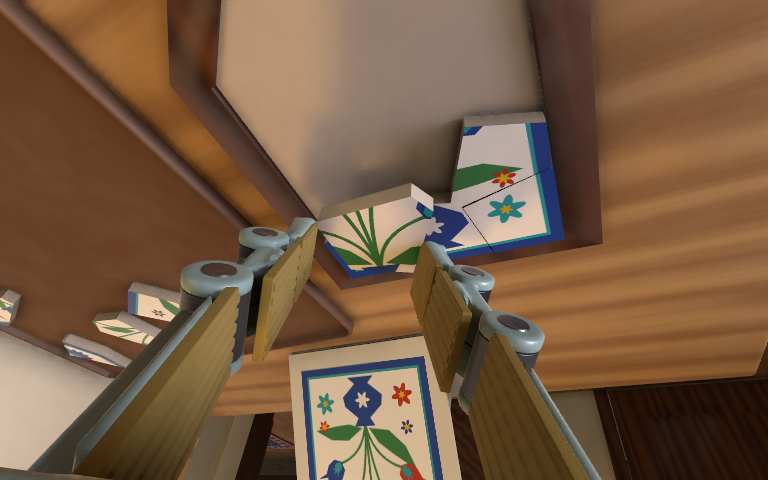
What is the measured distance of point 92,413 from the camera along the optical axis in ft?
0.24

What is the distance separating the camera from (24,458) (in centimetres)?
49.9

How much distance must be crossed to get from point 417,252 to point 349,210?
0.155 ft

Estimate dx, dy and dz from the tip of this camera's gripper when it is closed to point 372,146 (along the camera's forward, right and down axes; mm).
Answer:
(30, 3, -71)

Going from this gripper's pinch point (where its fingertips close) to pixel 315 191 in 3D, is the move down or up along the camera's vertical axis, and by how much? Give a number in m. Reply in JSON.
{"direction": "up", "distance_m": 0.049}

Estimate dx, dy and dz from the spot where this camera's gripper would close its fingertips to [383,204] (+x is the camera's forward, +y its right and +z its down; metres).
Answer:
(0.000, 0.009, -0.034)

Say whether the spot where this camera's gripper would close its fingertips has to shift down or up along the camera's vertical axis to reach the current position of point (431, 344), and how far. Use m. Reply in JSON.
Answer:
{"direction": "down", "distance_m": 0.027}

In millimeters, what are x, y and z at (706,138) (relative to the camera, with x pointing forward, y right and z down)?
(220, 181, -57)

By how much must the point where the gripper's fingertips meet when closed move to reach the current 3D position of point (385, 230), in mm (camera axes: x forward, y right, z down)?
(14, 11, -22)

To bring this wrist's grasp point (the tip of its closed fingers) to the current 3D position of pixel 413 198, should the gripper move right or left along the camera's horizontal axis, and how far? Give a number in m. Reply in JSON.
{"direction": "right", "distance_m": 0.024}

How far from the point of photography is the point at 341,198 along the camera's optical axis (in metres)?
0.26

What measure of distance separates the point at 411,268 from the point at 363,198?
0.180 feet

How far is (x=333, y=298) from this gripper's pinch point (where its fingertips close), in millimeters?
190

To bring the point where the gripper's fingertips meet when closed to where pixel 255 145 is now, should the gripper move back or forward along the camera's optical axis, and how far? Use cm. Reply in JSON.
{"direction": "forward", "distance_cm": 3.4}

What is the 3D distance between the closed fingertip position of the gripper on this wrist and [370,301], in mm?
184

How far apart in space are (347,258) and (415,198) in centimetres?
6.2

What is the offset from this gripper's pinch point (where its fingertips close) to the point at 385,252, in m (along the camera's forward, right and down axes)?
(0.027, 0.011, -0.009)

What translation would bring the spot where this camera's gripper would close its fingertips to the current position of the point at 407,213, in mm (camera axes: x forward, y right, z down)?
(3, 22, -30)

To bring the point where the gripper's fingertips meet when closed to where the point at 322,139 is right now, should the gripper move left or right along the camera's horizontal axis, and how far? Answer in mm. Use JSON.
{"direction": "left", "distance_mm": 26}

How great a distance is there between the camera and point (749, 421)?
5.854 feet
